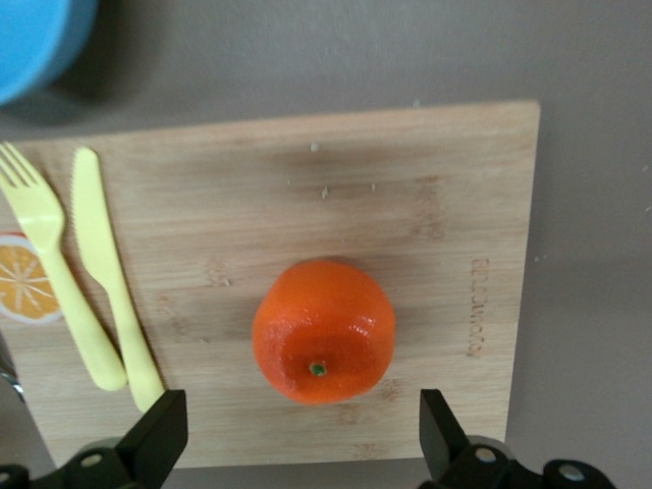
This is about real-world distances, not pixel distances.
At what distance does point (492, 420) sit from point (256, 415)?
6.35 inches

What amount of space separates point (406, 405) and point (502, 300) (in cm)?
9.5

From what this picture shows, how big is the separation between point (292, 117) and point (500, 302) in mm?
161

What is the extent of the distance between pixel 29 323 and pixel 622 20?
0.366 m

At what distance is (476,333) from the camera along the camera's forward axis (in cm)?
24.3

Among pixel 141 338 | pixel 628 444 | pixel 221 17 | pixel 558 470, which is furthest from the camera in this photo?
pixel 628 444

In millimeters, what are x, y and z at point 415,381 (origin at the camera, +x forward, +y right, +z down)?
(257, 56, 87)

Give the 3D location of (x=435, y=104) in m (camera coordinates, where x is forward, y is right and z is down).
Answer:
(0.207, 0.056, -0.076)

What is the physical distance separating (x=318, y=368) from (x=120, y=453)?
90mm

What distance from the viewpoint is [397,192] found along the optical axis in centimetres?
21.2

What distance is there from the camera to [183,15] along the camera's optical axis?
0.193 metres

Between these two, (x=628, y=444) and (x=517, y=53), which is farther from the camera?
(x=628, y=444)

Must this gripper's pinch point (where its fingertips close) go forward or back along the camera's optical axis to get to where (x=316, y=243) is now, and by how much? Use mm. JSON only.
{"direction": "forward", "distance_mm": 59}

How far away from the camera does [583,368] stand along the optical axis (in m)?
0.265

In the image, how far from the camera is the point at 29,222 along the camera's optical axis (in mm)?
212

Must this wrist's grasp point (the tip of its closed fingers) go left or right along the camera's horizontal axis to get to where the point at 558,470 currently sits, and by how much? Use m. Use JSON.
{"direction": "right", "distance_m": 0.067}

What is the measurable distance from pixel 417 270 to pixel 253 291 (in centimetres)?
9.7

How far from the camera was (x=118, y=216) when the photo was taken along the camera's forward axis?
0.713 ft

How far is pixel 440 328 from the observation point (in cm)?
24.2

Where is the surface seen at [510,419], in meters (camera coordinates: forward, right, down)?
(0.281, 0.130, 0.122)

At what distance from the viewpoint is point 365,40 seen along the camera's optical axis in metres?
0.197

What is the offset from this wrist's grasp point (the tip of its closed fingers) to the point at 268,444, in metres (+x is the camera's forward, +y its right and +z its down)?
(0.114, -0.033, 0.076)

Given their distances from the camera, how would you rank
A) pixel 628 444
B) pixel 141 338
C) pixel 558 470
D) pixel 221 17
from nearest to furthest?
pixel 558 470 < pixel 221 17 < pixel 141 338 < pixel 628 444

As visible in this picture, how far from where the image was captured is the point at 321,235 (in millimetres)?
221

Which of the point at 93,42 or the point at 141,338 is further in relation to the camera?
the point at 141,338

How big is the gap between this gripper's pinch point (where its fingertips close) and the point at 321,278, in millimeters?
58
